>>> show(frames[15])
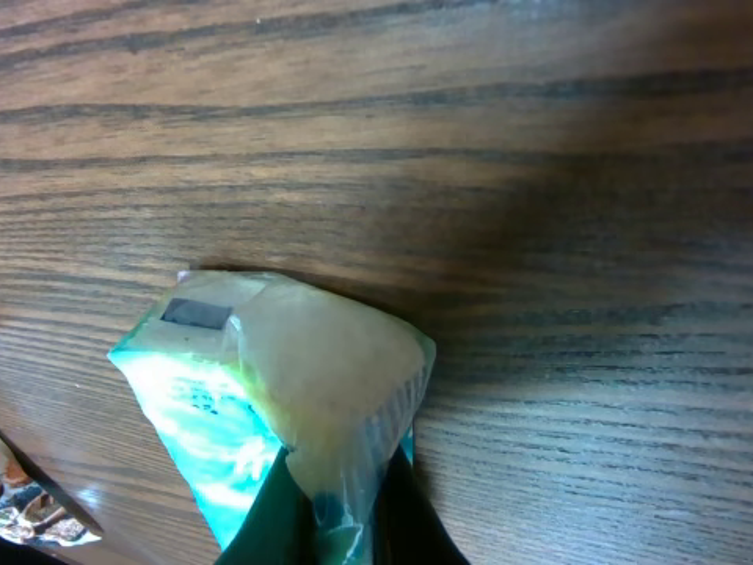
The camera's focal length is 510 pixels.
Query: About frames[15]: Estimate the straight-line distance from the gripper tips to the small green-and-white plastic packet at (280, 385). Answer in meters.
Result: 0.029 m
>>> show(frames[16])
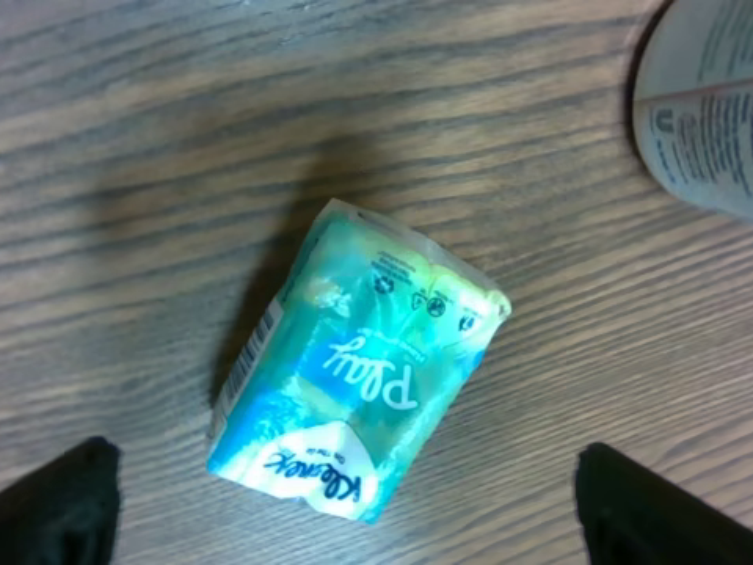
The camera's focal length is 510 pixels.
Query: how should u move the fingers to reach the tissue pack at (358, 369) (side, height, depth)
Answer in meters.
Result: left 0.001 m / up 0.007 m / forward 0.022 m
